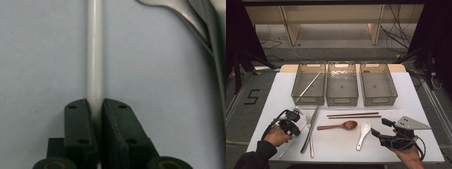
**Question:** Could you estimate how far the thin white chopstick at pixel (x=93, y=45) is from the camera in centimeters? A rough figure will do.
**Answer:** The camera is 10 cm from the thin white chopstick at pixel (x=93, y=45).

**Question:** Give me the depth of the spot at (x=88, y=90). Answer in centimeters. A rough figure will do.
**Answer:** That's 10 cm.

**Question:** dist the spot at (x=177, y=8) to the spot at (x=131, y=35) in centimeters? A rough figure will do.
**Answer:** That's roughly 2 cm.

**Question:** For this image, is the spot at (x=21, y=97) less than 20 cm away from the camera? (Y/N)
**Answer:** Y

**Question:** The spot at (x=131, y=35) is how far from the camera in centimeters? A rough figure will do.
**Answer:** I'd say 11 cm.

